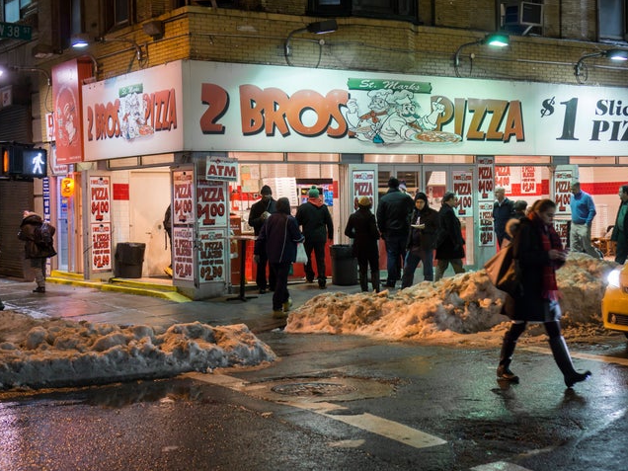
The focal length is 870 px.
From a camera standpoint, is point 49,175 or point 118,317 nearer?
point 118,317

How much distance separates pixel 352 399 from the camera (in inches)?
307

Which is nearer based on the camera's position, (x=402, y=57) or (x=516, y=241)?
(x=516, y=241)

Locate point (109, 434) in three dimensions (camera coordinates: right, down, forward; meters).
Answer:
(-1.59, 1.55, 6.76)

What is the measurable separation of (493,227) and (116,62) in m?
8.97

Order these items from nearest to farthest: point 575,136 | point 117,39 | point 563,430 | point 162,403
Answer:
1. point 563,430
2. point 162,403
3. point 117,39
4. point 575,136

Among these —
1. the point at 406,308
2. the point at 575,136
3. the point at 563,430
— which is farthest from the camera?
the point at 575,136

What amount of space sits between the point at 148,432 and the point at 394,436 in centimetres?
192

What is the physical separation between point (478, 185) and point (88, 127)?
8.60m

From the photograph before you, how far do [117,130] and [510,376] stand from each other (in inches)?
452

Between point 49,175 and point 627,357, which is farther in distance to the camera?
point 49,175

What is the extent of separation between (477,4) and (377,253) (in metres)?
6.97

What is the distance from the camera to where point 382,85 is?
17444 millimetres

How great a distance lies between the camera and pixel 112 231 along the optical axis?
746 inches

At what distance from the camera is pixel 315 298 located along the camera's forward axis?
12.9 meters

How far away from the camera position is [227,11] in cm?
1599

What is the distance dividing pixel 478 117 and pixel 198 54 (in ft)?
21.1

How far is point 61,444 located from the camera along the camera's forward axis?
256 inches

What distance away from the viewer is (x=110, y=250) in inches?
746

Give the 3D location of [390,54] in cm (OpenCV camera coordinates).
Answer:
(156, -367, 1761)

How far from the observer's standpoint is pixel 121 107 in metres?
17.4

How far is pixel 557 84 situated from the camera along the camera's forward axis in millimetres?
20013

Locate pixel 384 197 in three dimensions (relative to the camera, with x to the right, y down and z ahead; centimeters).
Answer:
(135, -72, 1660)
